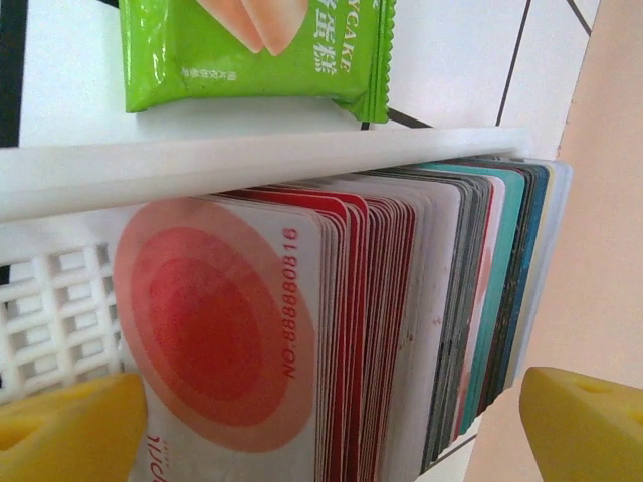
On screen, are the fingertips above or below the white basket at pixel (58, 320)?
The fingertips appear below the white basket at pixel (58, 320) in the image.
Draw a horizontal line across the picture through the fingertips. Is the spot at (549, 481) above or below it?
The spot at (549, 481) appears below the fingertips in the picture.
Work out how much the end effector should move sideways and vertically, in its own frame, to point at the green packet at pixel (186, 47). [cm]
It's 3.0 cm to the left and 7.3 cm up in the gripper's frame.
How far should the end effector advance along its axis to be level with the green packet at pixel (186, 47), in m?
About 0.022 m, forward only.
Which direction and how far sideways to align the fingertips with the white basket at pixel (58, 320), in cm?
6.0 cm to the left, approximately.
